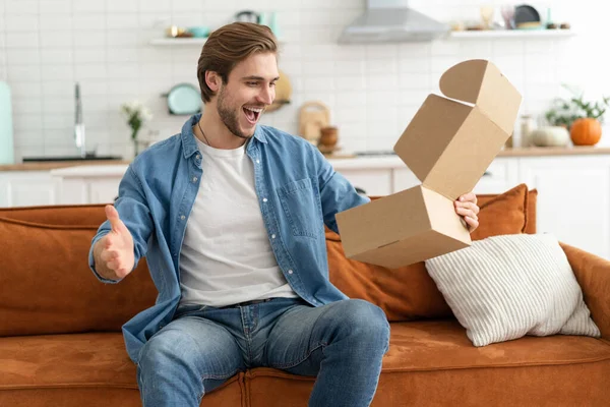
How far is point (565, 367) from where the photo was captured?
6.26 feet

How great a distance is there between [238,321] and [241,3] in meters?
3.71

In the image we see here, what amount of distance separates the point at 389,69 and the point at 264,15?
912 millimetres

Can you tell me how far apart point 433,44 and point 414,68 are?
210mm

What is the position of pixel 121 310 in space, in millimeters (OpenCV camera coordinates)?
(-529, 309, 2260)

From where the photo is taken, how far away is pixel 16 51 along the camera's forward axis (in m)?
5.27

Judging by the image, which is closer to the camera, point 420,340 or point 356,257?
point 356,257

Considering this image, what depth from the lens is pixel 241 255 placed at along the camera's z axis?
2.02 m

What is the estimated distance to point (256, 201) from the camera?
206 centimetres

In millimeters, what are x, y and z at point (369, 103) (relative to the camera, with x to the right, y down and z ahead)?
(438, -679, 5309)

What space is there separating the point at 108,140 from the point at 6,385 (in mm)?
3654

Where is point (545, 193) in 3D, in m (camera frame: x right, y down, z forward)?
(1.42, -0.06, 4.62)

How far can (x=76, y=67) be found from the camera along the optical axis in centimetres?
527

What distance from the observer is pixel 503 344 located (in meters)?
2.01

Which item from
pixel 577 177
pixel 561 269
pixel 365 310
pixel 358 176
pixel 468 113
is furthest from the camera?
pixel 577 177

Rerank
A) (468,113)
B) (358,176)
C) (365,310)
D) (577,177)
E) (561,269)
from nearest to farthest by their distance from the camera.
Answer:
(468,113), (365,310), (561,269), (358,176), (577,177)

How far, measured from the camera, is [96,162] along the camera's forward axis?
15.3 ft

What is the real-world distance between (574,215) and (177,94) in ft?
8.76

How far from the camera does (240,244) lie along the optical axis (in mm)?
2023

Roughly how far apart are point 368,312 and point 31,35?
4238 mm

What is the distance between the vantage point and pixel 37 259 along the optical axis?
7.39 ft

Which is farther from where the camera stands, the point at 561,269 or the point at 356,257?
the point at 561,269
